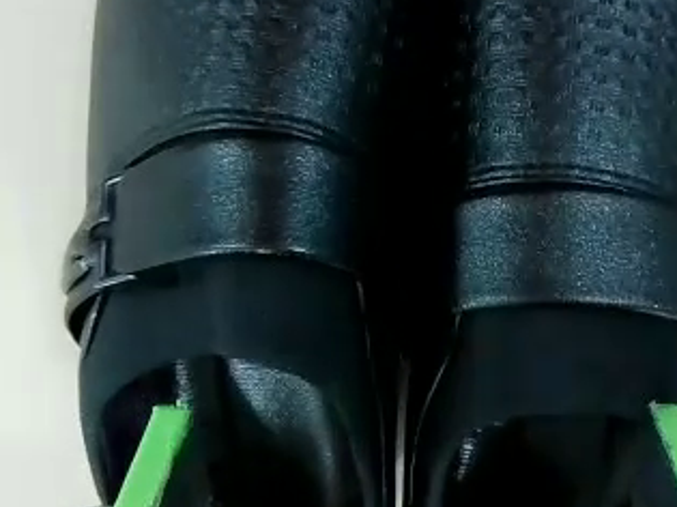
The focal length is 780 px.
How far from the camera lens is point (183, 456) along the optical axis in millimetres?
121

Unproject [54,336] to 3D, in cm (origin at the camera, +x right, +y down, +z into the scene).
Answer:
(-9.6, 2.9, 25.1)

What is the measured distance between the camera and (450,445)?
0.423 feet

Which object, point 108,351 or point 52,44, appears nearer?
point 108,351

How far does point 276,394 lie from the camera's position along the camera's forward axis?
12.6cm

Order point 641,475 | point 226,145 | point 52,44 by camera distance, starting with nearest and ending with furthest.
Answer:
point 641,475, point 226,145, point 52,44

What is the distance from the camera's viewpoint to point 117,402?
5.36 inches

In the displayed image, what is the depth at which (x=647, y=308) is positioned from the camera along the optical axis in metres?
0.125

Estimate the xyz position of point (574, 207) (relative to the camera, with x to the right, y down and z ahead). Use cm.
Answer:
(4.1, -0.8, 13.1)

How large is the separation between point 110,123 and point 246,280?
0.051 meters

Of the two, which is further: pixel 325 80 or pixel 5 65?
pixel 5 65

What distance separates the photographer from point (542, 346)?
0.124 metres

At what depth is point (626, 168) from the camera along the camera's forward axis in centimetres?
13.3

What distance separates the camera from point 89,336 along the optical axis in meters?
0.145

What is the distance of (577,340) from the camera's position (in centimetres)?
12.3

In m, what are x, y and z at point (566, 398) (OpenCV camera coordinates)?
(0.037, 0.024, 0.121)

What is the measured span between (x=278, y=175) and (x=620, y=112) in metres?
0.063

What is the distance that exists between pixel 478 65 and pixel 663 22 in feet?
0.122

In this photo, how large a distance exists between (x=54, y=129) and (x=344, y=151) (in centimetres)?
12.2

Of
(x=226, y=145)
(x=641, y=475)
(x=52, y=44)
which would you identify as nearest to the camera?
(x=641, y=475)

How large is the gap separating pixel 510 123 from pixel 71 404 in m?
0.191

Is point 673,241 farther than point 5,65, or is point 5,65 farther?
point 5,65
